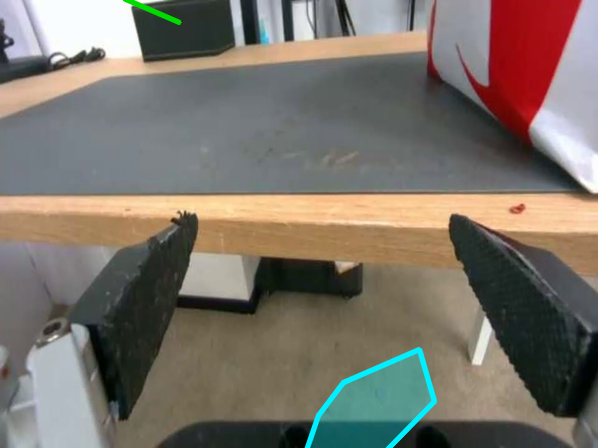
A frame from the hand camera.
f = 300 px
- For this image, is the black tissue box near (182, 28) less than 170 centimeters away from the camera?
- yes
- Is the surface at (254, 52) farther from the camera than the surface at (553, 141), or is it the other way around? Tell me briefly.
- Probably the surface at (254, 52).
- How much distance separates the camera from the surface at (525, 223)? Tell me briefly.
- 17.9 centimeters, roughly.
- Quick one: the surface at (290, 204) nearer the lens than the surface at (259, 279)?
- yes
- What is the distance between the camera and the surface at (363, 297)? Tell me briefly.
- The camera is 130.9 centimeters from the surface at (363, 297).
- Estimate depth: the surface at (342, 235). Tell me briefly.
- It's roughly 20.2 centimeters from the lens.
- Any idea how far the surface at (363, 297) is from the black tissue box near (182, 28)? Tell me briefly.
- That's roughly 100.2 centimeters.
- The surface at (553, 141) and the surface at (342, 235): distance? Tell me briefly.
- Around 13.3 centimeters, point to point.
